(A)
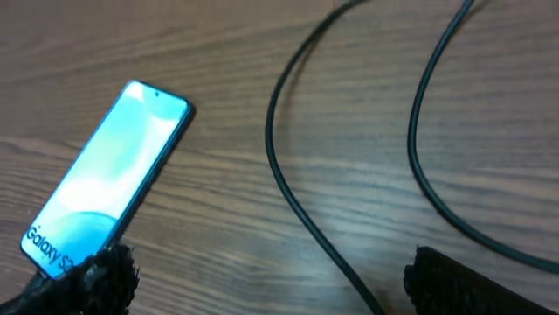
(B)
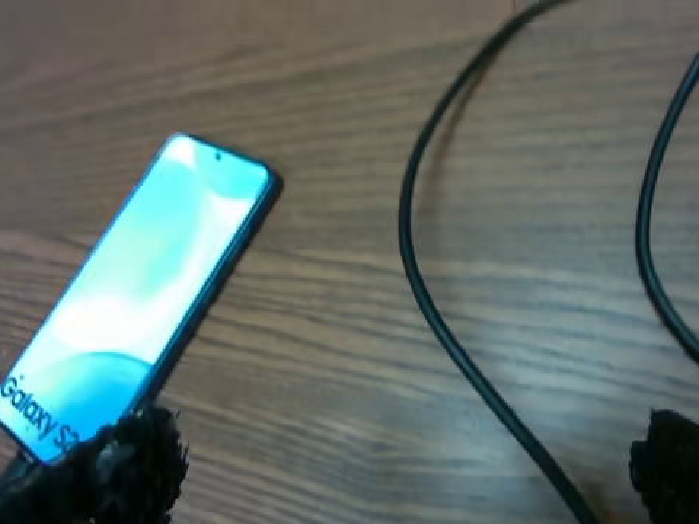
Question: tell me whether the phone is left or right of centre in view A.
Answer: left

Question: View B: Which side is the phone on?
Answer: left

